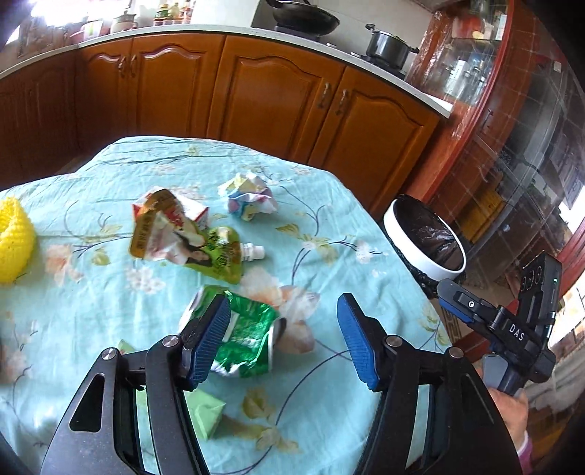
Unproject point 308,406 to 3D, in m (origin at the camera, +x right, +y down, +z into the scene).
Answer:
(0.024, 0.144, 0.156)

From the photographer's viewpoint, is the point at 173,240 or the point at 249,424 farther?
the point at 173,240

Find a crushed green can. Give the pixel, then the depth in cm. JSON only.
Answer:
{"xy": [245, 334], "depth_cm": 16.7}

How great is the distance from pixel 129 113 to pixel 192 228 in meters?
1.026

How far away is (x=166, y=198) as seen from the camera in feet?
0.651

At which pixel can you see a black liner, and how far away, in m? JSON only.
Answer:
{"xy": [426, 238], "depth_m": 0.455}

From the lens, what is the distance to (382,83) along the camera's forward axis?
0.627 metres

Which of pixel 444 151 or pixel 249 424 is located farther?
pixel 444 151

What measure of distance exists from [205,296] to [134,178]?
0.256 metres

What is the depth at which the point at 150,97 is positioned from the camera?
2.377 ft

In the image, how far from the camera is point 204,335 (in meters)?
0.084

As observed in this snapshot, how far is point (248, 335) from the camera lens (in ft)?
0.544

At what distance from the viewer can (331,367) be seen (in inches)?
7.33

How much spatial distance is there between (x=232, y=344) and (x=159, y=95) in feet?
3.362

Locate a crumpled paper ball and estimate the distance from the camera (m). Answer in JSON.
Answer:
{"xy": [249, 197], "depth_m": 0.263}

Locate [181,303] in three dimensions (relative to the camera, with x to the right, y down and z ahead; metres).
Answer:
(-0.095, 0.060, 0.195)

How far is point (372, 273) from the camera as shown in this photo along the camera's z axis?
289 mm

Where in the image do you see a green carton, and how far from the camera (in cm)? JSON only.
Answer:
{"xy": [205, 413], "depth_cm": 10.2}

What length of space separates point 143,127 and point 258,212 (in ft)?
3.156

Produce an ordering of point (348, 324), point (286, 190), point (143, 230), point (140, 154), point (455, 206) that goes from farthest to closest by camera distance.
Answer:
point (455, 206), point (140, 154), point (286, 190), point (143, 230), point (348, 324)

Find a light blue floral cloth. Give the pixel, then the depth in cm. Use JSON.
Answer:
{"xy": [322, 256], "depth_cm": 28.4}

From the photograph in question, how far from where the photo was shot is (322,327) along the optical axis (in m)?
0.216
